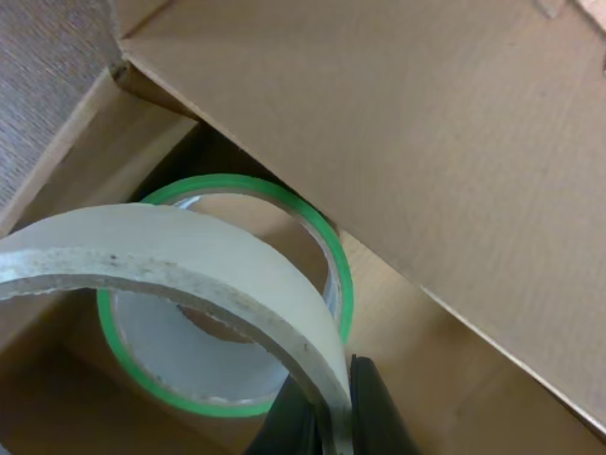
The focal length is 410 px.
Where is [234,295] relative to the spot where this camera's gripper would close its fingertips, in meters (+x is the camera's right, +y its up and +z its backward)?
(-0.019, 0.023, 0.025)

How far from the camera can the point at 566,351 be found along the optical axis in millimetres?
105

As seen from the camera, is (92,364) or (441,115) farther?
(92,364)

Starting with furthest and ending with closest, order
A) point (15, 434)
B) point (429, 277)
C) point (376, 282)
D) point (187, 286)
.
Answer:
point (376, 282) > point (15, 434) > point (429, 277) > point (187, 286)

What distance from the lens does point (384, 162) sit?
0.099 m

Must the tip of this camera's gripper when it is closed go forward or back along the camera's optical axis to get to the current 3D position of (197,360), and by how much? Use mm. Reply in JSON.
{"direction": "forward", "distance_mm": 76}

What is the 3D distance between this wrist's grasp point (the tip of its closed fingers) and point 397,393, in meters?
0.131

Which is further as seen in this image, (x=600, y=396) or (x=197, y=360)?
(x=197, y=360)

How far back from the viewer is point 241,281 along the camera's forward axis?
0.237 feet

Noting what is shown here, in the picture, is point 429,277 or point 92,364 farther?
point 92,364

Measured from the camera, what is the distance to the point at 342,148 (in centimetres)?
9.6

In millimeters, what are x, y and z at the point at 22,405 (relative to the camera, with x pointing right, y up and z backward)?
(-108, -69, -167)

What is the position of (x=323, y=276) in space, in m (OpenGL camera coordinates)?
(0.010, -0.023, -0.193)

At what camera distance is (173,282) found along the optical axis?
0.069 m

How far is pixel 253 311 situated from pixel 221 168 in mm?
123

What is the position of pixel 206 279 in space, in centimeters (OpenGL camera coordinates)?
(-1.6, -0.9, -6.9)

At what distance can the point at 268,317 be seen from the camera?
7.1cm

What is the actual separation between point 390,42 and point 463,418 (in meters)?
0.192

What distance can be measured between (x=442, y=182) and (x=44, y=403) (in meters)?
0.177

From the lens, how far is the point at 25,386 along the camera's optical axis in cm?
17.4

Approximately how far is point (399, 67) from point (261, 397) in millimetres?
124

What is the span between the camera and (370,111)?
101 millimetres

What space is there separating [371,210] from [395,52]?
0.046 meters

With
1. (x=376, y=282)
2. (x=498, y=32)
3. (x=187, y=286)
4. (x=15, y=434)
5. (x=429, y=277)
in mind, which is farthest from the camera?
(x=376, y=282)

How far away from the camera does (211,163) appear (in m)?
0.183

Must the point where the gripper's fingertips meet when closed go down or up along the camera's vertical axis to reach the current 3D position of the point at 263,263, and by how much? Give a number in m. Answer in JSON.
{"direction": "up", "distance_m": 0.027}

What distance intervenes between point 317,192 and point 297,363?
0.121 feet
